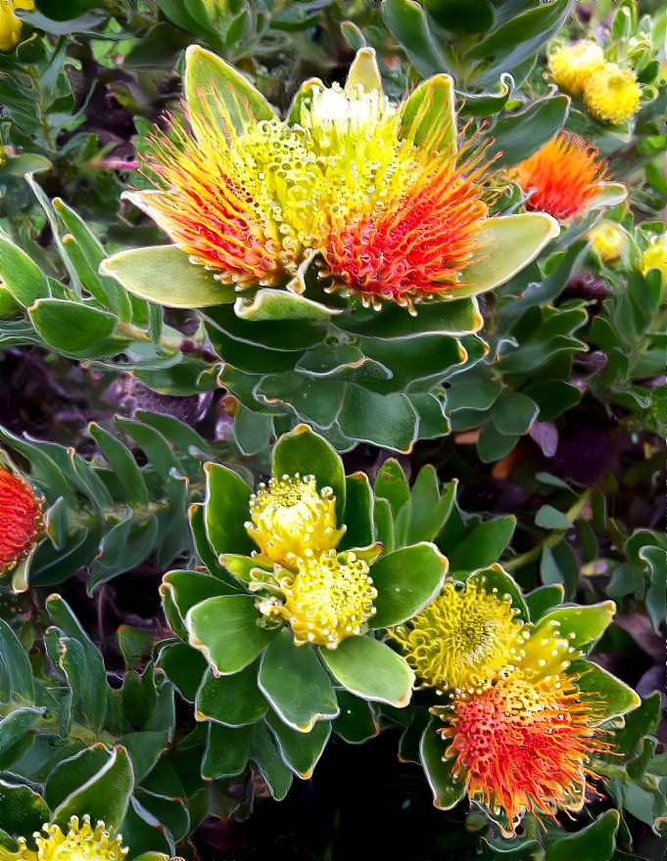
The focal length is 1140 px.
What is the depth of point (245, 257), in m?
0.29
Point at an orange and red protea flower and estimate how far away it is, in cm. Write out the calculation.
Location: (561, 177)
Opposite edges: (527, 195), (598, 158)
Apparent size = sqrt((598 - 527)**2 + (195 - 158)**2) = 80 px
Actual size ~ 3.0 cm
Depth = focal length * actual size / apparent size = 1140 * 3.0 / 80 = 42.8 cm
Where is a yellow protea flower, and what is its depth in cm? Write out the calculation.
Location: (461, 637)
Opposite edges: (406, 660), (515, 613)
Apparent size = sqrt((515 - 406)**2 + (660 - 613)**2) = 119 px
Actual size ~ 3.6 cm
Depth = focal length * actual size / apparent size = 1140 * 3.6 / 119 = 34.5 cm
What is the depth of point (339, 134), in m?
0.29
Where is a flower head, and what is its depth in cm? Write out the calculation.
Location: (524, 744)
Opposite edges: (446, 751), (600, 736)
Apparent size = sqrt((600 - 446)**2 + (751 - 736)**2) = 155 px
Actual size ~ 4.5 cm
Depth = focal length * actual size / apparent size = 1140 * 4.5 / 155 = 33.1 cm
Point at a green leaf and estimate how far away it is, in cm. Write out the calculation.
Location: (166, 278)
Opposite edges: (103, 260), (236, 297)
Apparent size = sqrt((236 - 103)**2 + (297 - 260)**2) = 138 px
Actual size ~ 3.6 cm
Depth = focal length * actual size / apparent size = 1140 * 3.6 / 138 = 29.7 cm
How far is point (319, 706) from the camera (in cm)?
30.7
